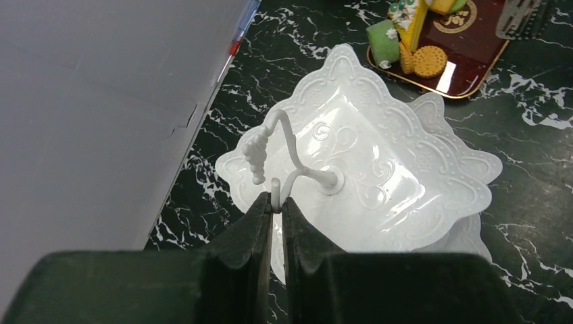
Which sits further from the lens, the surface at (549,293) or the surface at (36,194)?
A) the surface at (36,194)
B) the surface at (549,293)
A
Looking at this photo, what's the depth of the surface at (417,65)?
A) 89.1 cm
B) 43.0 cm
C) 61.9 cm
B
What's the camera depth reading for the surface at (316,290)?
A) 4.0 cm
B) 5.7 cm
A
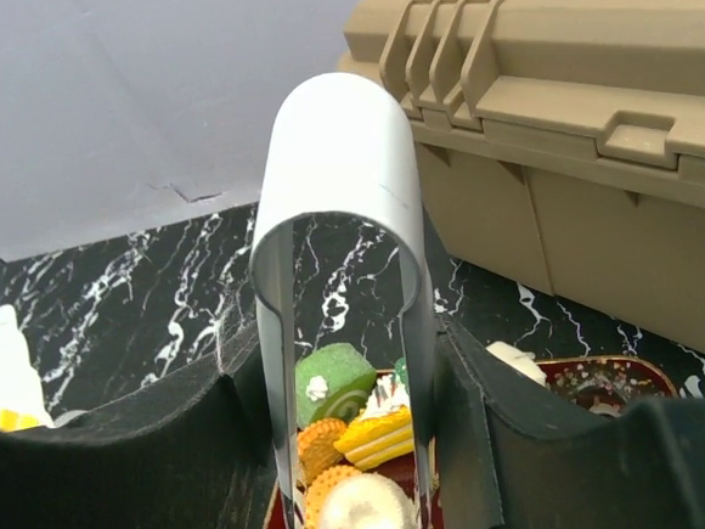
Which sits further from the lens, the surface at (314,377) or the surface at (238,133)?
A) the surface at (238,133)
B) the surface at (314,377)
A
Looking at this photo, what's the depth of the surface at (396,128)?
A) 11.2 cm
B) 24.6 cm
A
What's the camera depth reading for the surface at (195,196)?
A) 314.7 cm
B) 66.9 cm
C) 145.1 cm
B
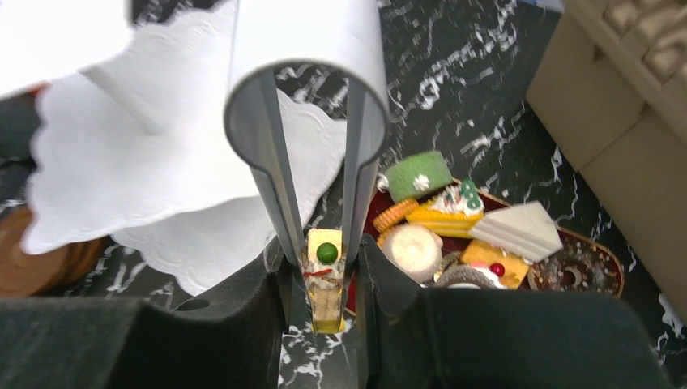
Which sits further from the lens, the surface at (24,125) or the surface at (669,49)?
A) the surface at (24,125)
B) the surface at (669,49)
A
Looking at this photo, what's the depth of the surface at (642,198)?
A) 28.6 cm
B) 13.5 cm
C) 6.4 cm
A
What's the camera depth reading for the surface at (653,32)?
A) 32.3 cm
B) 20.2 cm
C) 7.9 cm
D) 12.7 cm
B
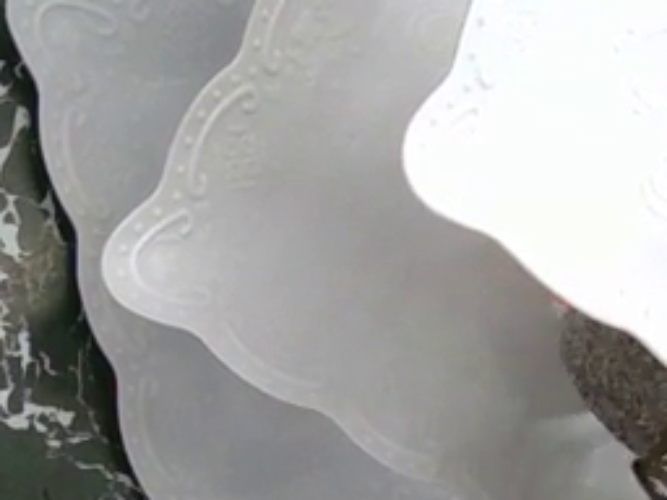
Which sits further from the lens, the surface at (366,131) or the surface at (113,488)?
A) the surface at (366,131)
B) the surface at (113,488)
B
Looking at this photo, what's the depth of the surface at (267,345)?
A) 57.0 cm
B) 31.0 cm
B
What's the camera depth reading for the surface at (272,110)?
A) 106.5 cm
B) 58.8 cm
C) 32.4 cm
C
